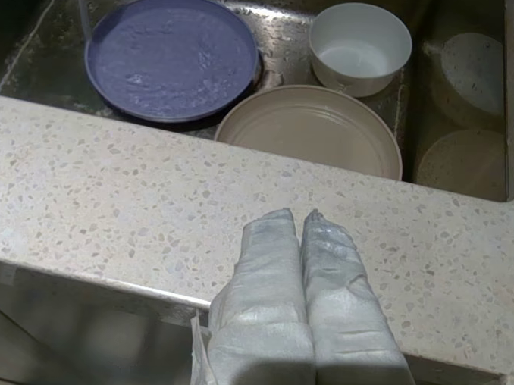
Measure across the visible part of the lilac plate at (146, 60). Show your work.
True size ≈ 20.1 cm
Endpoints: (84, 60), (259, 60)
Size in the image = 259 − 84 = 175 px
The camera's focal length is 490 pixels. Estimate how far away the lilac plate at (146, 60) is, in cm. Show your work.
Distance = focal length × true size ÷ size in the image = 490 × 20.1 ÷ 175 = 56.3 cm
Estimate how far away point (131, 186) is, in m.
0.26
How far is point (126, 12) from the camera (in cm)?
59.0
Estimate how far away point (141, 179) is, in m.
0.26
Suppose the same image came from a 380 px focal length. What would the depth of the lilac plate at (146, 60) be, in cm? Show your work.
Distance = focal length × true size ÷ size in the image = 380 × 20.1 ÷ 175 = 43.6 cm
